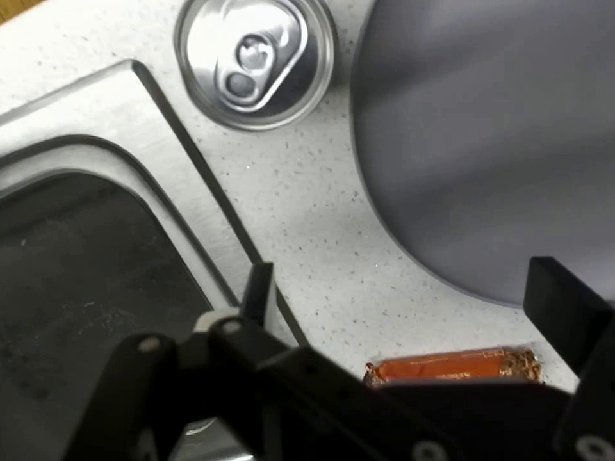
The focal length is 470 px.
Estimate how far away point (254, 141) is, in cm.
27.5
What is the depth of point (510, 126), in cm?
26.4
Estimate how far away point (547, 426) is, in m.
0.08
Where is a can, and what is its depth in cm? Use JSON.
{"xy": [255, 45], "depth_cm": 22.2}
